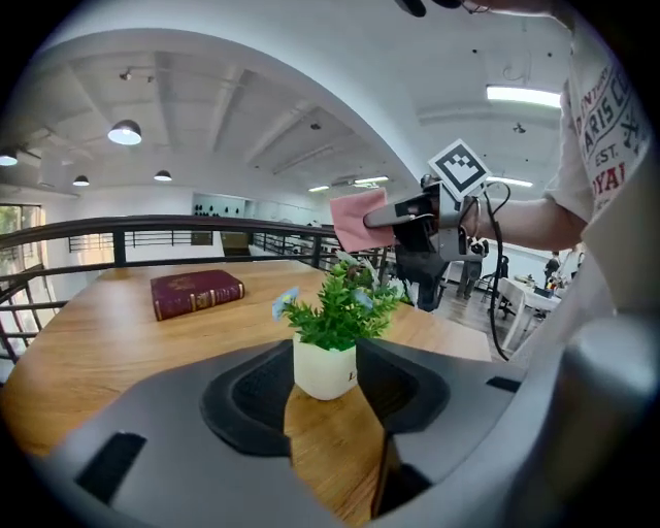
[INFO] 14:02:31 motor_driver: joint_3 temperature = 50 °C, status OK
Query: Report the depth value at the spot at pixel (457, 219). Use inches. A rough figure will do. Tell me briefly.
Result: The spot at pixel (457, 219) sits about 6 in away.
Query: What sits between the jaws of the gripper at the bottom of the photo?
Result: A potted plant
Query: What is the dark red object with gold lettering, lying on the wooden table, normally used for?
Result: It is a book, normally used for reading.
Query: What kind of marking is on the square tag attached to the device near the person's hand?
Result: It has a black and white blocky marker pattern, like a fiducial tag.
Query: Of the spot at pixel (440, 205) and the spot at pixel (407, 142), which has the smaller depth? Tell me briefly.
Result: The spot at pixel (440, 205) is in front.
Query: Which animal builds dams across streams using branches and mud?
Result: The beaver
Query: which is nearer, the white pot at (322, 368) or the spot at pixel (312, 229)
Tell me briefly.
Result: The white pot at (322, 368), it seems.
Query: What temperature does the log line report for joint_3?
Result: 50 °C
